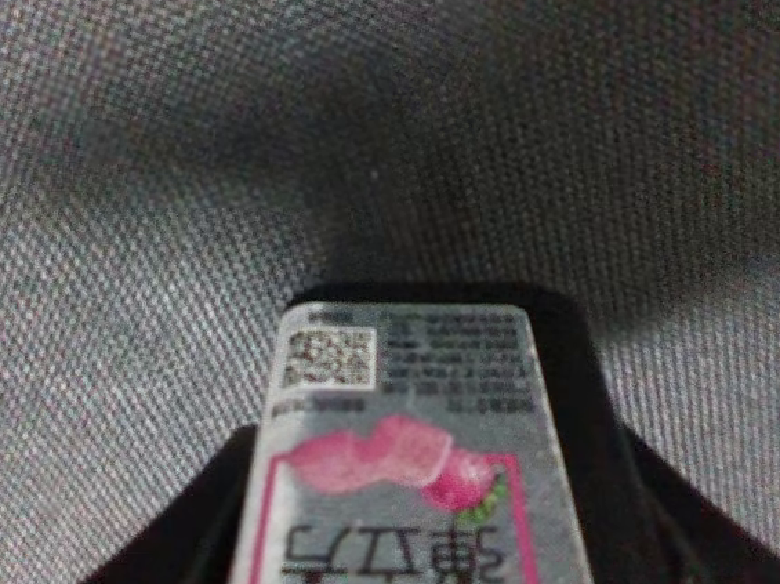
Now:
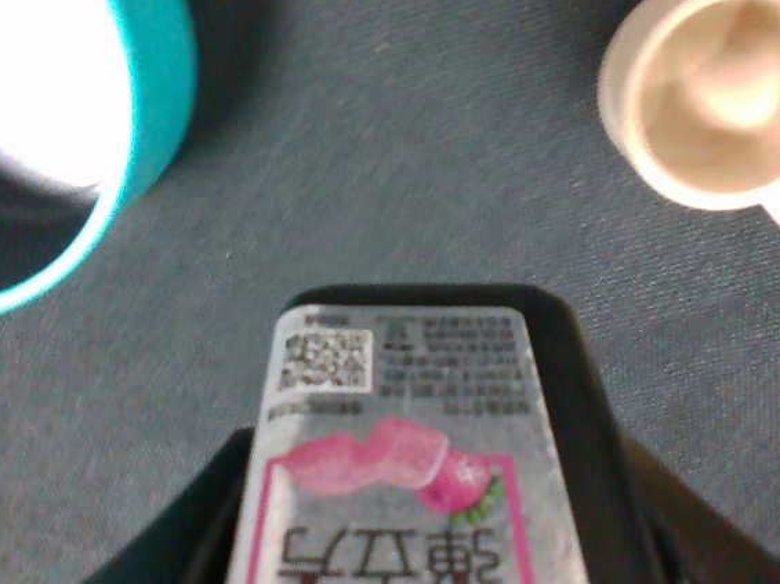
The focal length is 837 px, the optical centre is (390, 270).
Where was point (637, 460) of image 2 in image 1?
on the gripper
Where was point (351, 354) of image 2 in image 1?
moved
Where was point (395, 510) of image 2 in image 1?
moved
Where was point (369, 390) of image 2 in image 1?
moved
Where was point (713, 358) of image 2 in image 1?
out of view
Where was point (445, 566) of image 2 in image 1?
moved
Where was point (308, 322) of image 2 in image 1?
moved
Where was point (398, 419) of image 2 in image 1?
moved
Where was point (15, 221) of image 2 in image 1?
out of view
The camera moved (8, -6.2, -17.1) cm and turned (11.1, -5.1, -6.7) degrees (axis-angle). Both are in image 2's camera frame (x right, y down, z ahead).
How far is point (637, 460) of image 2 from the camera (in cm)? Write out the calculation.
Match in image 1: it moves with the camera, so can't triangulate
Depth by eye: about 9.1 cm
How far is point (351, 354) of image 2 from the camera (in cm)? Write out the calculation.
Match in image 1: it moved, so can't triangulate
Depth by eye: about 9.6 cm
